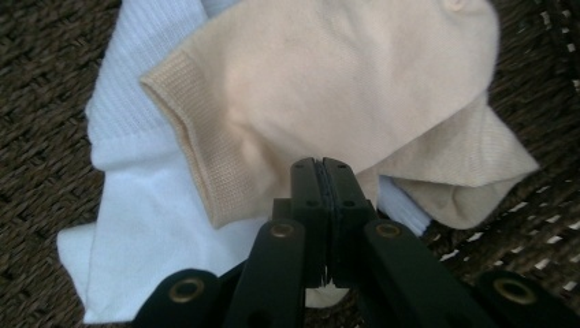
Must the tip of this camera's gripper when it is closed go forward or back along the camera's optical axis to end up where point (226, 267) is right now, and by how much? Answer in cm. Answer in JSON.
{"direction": "forward", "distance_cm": 2.8}

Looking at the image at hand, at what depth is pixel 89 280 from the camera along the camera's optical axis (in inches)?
5.35

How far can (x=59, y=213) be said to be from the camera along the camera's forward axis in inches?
5.66

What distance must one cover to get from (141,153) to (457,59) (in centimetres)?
14.2

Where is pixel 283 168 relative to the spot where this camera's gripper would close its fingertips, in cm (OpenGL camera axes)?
(-1.2, 0.6, 0.0)

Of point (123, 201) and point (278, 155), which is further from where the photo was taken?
point (123, 201)

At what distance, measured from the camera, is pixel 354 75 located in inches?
4.70

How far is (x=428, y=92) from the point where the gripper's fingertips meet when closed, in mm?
64

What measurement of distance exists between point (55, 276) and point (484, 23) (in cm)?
23.2

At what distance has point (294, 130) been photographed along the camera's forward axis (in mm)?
104

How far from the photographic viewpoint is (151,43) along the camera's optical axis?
0.117 metres

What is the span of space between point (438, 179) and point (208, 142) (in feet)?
0.351

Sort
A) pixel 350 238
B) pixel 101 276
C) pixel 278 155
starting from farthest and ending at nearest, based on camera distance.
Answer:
1. pixel 101 276
2. pixel 278 155
3. pixel 350 238

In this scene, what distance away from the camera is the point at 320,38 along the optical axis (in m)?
0.098

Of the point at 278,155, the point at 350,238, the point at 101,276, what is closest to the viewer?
the point at 350,238

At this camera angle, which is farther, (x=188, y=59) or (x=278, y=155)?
(x=278, y=155)

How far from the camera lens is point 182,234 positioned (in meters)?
0.141

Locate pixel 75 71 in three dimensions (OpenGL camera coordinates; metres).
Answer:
(-0.102, 0.044, -0.139)

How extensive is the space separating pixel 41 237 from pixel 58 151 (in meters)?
0.043

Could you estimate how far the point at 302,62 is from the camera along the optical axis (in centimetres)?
10.2

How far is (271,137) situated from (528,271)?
0.437ft

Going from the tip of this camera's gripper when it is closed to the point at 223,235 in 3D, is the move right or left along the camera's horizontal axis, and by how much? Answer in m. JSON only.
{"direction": "left", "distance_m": 0.041}

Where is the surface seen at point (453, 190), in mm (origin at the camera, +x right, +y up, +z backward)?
(85, -14, -154)

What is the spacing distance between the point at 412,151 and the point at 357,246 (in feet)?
0.257

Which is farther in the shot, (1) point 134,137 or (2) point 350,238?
(1) point 134,137

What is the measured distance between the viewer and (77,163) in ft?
0.472

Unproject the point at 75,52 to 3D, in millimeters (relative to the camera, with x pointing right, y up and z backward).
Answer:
(-101, 53, -139)
